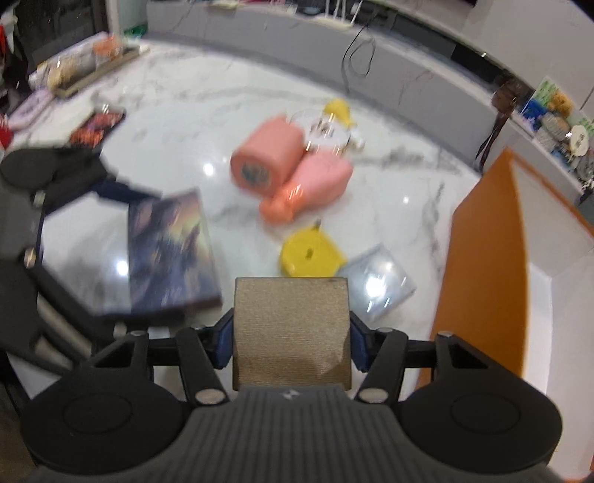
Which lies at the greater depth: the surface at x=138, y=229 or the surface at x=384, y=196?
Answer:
The surface at x=384, y=196.
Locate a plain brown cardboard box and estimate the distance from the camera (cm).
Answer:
x=291, y=316, 11.9 cm
